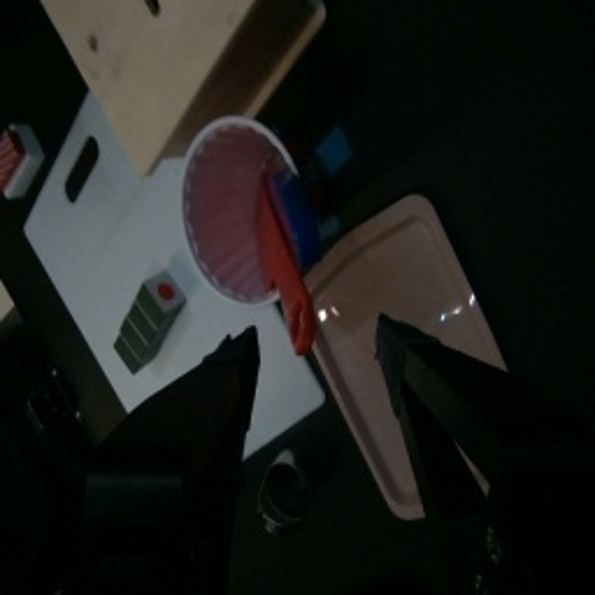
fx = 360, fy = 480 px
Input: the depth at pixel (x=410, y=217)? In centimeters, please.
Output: 30.7 centimeters
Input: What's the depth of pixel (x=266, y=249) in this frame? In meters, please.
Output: 0.283 meters
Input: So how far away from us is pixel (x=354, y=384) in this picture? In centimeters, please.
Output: 36.2 centimeters
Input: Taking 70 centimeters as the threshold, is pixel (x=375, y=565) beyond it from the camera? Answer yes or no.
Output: no
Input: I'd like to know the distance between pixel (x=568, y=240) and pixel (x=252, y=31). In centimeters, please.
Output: 25.8 centimeters
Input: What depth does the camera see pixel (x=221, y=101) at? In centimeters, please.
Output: 27.8 centimeters
